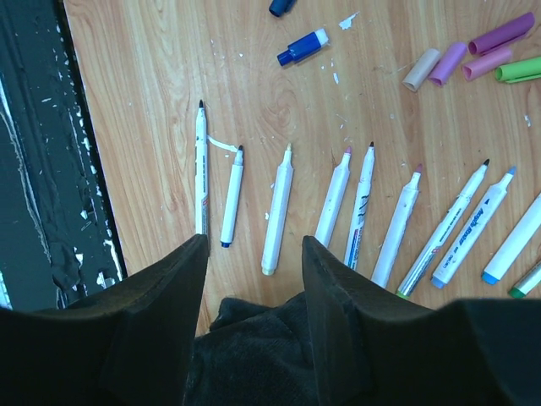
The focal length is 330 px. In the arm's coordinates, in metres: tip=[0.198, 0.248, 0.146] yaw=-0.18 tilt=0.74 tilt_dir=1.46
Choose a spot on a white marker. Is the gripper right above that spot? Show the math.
White marker: pixel (489, 203)
Spot straight below the gripper: (270, 204)
Gap right in the image ~ 0.174 m
Gap up in the image ~ 0.004 m
Image right, in the arm's axes = (cos(yaw), sin(yaw)) = (cos(-0.18), sin(-0.18)) = (0.984, -0.179)
Image up, in the arm's axes = (-sin(yaw), cos(yaw)) = (0.179, 0.984)
Move = gap right * image right + gap up * image up = 0.174 * (0.984, -0.179) + 0.004 * (0.179, 0.984) = (0.172, -0.027) m
Target = tip + move = (0.198, 0.248) + (0.172, -0.027) = (0.370, 0.221) m
Distance to move = sqrt(0.172**2 + (-0.027)**2) = 0.174 m
Lined up (within 0.02 m)? 0.174 >= 0.02, so no
